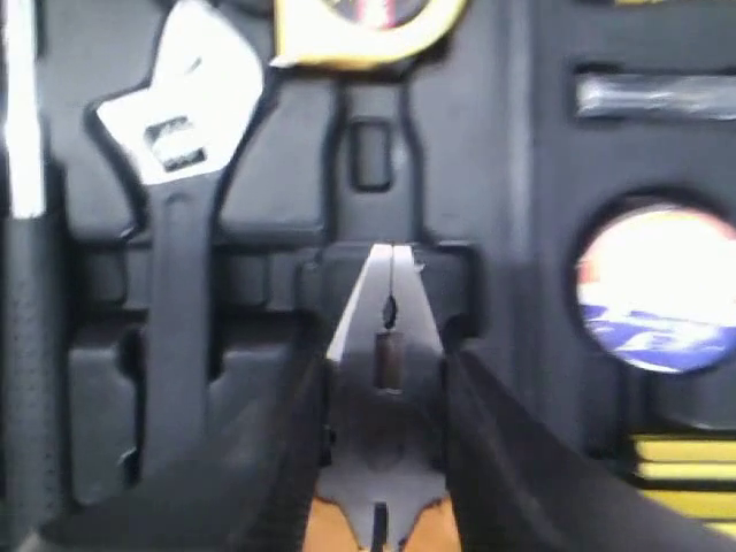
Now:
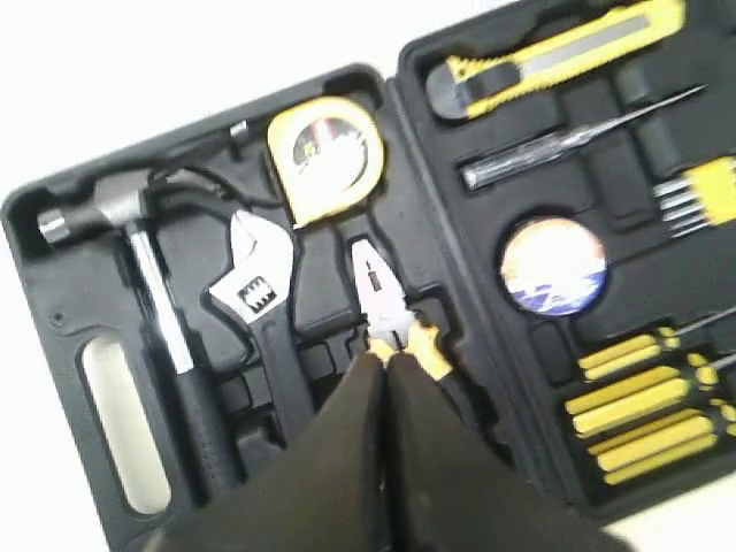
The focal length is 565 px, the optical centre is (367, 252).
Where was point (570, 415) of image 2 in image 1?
hidden
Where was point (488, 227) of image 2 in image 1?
[591, 186]
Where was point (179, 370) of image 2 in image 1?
[17, 213]
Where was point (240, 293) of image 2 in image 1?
[148, 132]
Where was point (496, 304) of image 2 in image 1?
[551, 310]
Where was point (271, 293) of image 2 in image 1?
[199, 152]
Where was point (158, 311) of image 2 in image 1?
[9, 106]
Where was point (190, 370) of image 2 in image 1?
[35, 219]
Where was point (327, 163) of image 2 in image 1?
out of view
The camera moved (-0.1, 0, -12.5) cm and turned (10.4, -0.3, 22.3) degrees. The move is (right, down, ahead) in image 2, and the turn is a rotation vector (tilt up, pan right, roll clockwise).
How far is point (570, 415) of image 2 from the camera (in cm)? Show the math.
Match in image 1: hidden, so can't triangulate
Depth by eye: about 30.2 cm
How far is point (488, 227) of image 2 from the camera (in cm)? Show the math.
Match in image 1: (591, 186)
Lens distortion: small
Corrected for the turn = (591, 186) rotated by (-10.4, 0.3, -22.3) degrees = (569, 207)
Disparity in x = 569 - 488 = 81 px
Pixels from centre = 569 - 367 = 202 px
Depth = (focal length * move right - pixels from centre * move ahead) / disparity = (565 * (-0.1) - 202 * (-12.5)) / 81 = (-56.5 - (-2525)) / 81 = 2468.5 / 81 = 30.5 cm
